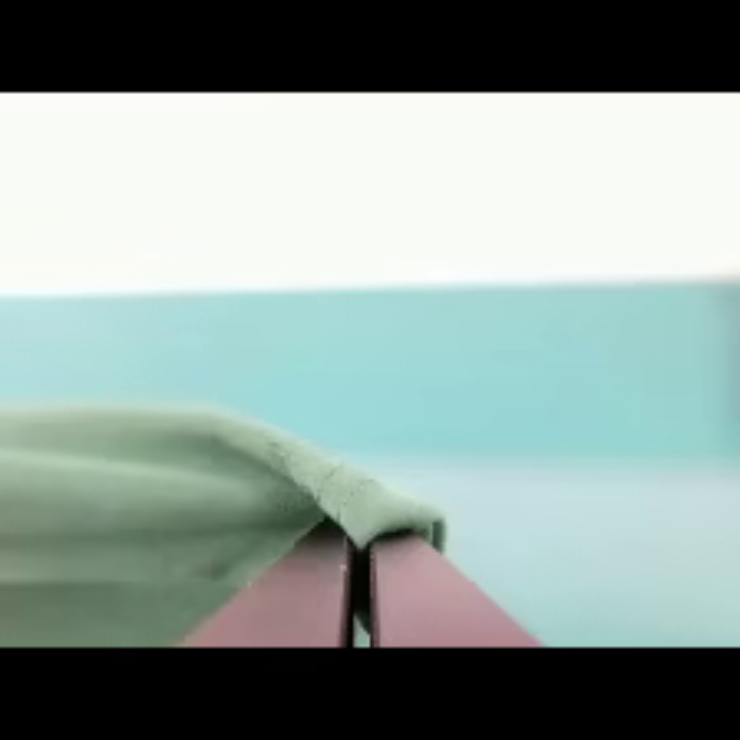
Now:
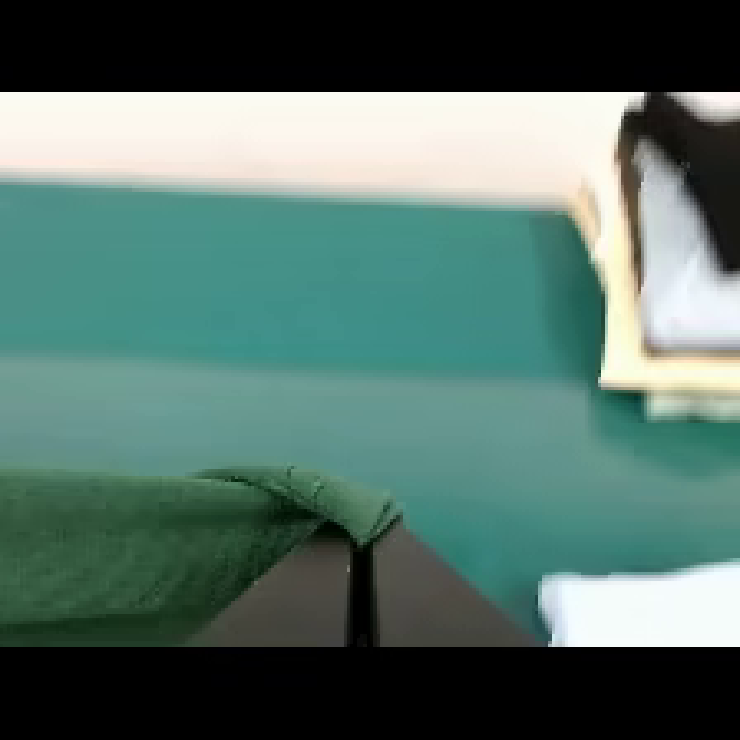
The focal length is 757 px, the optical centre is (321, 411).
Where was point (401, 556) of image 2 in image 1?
on the gripper
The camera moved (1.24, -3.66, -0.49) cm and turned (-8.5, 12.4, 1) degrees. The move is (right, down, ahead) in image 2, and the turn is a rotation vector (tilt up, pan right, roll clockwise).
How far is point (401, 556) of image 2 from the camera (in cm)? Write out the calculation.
Match in image 1: it moves with the camera, so can't triangulate
Depth ≈ 13.8 cm
